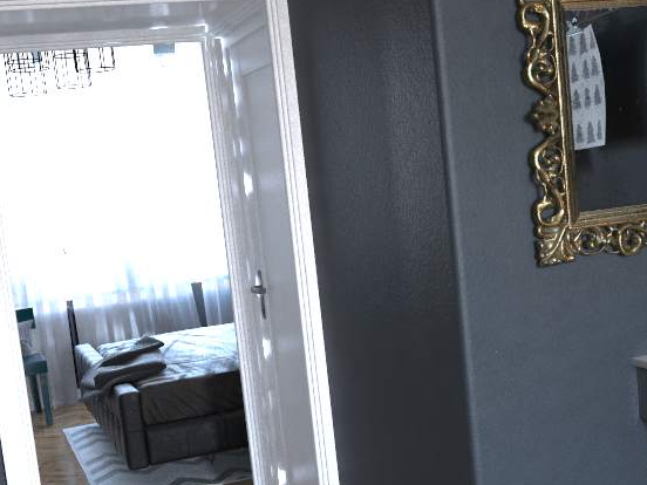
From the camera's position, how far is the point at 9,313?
3.35 m

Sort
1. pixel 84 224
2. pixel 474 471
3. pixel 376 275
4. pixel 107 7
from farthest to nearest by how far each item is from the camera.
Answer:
pixel 84 224 → pixel 107 7 → pixel 376 275 → pixel 474 471

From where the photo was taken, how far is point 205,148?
817 centimetres

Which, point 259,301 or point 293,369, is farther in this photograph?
point 259,301

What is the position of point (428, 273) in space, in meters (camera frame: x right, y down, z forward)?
(0.28, 0.08, 2.80)

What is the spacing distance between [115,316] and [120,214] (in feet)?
2.59

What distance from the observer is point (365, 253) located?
3220 mm

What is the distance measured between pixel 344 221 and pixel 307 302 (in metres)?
0.45

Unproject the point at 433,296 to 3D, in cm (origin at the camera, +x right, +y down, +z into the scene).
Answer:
(29, 15, 279)

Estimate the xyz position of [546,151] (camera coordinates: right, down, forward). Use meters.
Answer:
(0.57, -0.23, 2.68)

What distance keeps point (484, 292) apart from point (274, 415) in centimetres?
205

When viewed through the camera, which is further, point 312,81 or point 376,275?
point 312,81

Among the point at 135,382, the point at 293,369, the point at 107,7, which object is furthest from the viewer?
the point at 135,382

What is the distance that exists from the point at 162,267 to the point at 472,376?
5622mm

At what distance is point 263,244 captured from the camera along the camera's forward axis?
4.38 metres

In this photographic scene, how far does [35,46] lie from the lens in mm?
4269

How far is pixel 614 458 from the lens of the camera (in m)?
2.82

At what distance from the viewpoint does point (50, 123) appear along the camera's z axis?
7.82 m

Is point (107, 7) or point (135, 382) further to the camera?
point (135, 382)

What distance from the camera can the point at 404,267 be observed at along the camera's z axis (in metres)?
2.95

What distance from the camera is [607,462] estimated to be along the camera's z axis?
111 inches

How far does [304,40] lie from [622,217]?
1.28 m

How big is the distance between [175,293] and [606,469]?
5.67 m
